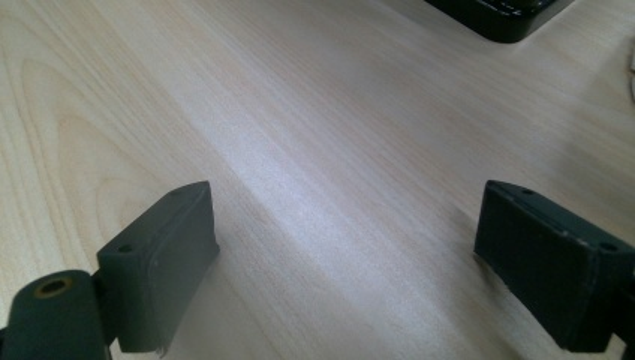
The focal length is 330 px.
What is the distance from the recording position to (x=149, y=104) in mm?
130

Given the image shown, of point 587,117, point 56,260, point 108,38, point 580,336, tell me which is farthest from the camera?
point 108,38

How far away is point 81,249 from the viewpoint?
0.334 feet

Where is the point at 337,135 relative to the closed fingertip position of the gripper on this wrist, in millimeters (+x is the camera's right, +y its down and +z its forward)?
(-1, -23, 9)

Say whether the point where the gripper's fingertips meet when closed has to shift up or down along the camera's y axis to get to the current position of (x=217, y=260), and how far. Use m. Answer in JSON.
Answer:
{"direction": "down", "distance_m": 0.018}

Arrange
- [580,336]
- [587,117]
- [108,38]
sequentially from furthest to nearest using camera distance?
[108,38], [587,117], [580,336]

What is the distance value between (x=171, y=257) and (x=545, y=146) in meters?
0.127

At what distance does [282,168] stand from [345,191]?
0.024m

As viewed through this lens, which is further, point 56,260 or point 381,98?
point 381,98

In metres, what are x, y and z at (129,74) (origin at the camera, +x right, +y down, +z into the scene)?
(-0.080, -0.045, 0.138)

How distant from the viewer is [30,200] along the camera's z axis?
0.110 metres

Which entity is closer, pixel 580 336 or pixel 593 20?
pixel 580 336

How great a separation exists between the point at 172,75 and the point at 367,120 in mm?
84

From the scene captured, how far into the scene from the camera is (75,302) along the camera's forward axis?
5.0 cm

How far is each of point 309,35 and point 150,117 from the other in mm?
77

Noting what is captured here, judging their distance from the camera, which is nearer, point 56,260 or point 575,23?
point 56,260

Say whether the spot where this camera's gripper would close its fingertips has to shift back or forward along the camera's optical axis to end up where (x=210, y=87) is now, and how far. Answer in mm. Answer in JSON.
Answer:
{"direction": "forward", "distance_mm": 21}

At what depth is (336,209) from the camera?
108 mm

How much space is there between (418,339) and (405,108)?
0.267 feet

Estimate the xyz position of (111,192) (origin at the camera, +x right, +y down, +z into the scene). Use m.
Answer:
(-0.071, 0.005, 0.111)

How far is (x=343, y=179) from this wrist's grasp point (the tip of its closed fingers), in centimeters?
0.7

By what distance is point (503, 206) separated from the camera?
78mm

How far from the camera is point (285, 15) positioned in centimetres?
15.5

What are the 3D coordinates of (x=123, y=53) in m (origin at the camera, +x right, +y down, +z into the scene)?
(-0.086, -0.056, 0.145)

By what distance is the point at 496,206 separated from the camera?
0.264 ft

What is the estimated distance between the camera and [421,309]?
0.092 metres

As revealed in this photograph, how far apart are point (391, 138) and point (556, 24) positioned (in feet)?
0.344
